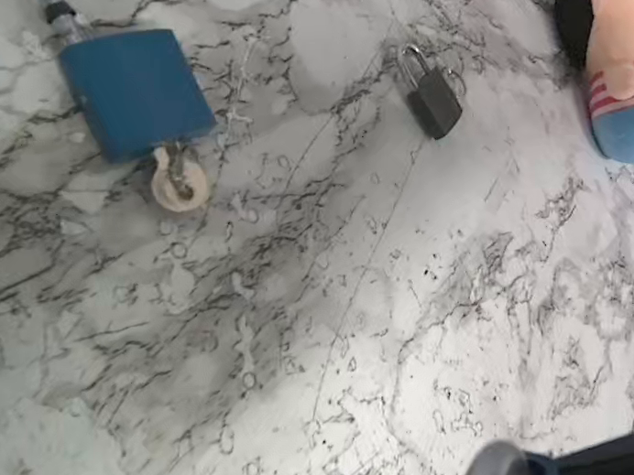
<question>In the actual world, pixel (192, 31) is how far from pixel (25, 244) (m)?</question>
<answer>About 0.099 m.</answer>
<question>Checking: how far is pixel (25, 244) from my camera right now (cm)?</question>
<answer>About 18.9 cm.</answer>
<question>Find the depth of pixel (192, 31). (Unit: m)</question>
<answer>About 0.244 m.</answer>
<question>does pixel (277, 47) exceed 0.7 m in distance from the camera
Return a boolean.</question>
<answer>False</answer>
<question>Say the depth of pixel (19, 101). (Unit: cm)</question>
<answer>About 19.7 cm.</answer>
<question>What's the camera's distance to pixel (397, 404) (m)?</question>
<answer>About 0.263 m.</answer>
